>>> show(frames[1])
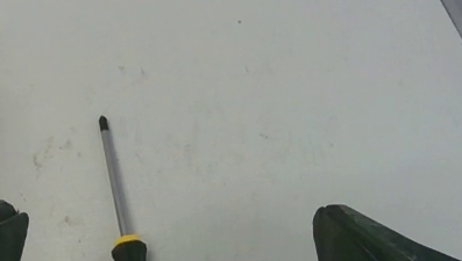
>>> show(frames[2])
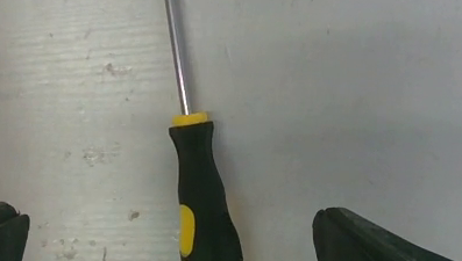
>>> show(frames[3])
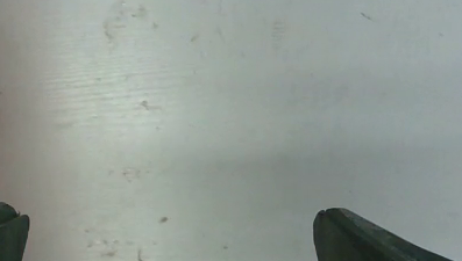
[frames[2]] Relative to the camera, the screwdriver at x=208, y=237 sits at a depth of 22.8 cm.
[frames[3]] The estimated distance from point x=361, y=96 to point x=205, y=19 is 10.7 cm.
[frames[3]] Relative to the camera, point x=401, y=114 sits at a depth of 32.4 cm.
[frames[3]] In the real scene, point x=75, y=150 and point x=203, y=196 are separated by 8.6 cm, point to point.
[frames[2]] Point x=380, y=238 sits 11.6 cm from the camera.
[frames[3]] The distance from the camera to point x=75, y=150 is 30.9 cm.
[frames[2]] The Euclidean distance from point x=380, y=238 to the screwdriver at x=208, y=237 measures 12.3 cm.
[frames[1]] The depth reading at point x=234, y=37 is 40.8 cm.
